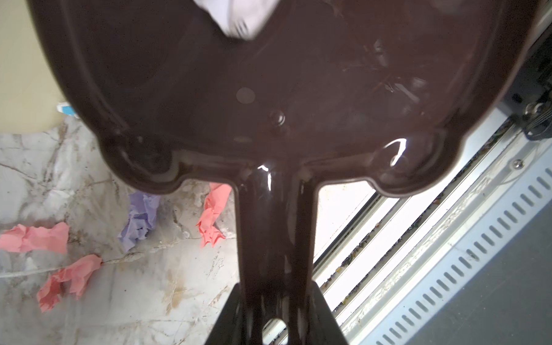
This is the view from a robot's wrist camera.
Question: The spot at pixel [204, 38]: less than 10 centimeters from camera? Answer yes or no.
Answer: yes

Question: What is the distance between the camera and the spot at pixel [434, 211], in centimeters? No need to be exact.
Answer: Roughly 23 centimeters from the viewpoint.

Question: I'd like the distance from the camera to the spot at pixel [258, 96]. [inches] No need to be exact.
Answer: It's roughly 3 inches from the lens.

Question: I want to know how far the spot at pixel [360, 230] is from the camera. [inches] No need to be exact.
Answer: 9 inches, roughly.

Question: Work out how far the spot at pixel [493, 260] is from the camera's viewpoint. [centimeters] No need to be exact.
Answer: About 23 centimeters.

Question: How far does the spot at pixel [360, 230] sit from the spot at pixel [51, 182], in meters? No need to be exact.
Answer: It comes to 0.39 meters.

